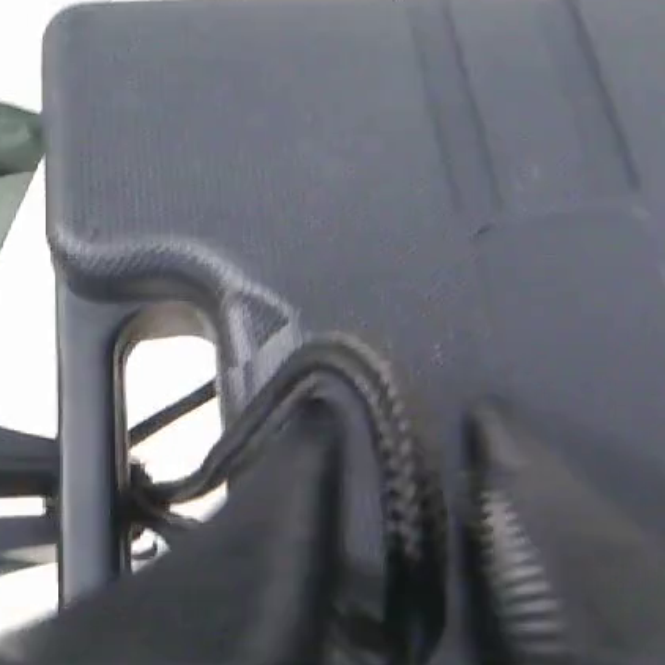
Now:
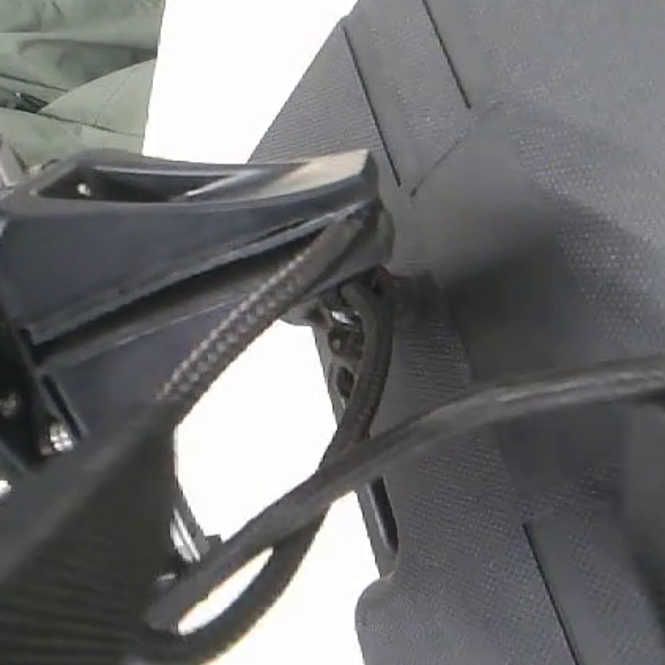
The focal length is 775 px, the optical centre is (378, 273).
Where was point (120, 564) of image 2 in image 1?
on the gripper
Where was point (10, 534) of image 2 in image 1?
on the gripper
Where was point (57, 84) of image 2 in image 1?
out of view
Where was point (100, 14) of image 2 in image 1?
out of view
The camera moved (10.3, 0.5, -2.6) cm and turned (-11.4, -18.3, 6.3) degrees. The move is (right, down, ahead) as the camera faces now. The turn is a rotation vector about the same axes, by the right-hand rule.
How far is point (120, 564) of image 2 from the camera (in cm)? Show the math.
Same point in image 1: it moves with the camera, so can't triangulate
Depth by eye ≈ 9.8 cm
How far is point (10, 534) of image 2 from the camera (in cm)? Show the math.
Same point in image 1: it moves with the camera, so can't triangulate
Depth by eye ≈ 7.6 cm
